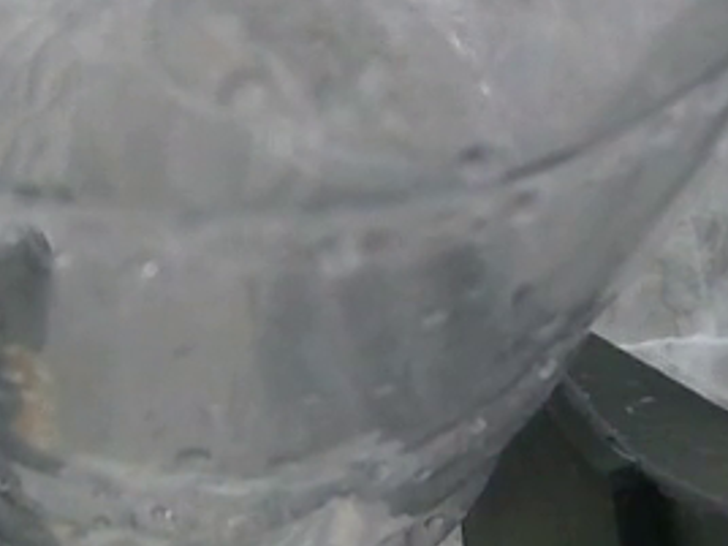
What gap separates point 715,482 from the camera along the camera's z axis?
0.074 meters

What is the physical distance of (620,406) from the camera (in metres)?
0.092

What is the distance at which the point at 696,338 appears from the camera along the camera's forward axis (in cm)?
22.5

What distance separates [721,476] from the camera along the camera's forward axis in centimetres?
7.5

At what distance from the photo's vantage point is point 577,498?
8.6 cm

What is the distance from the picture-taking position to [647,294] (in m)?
0.228
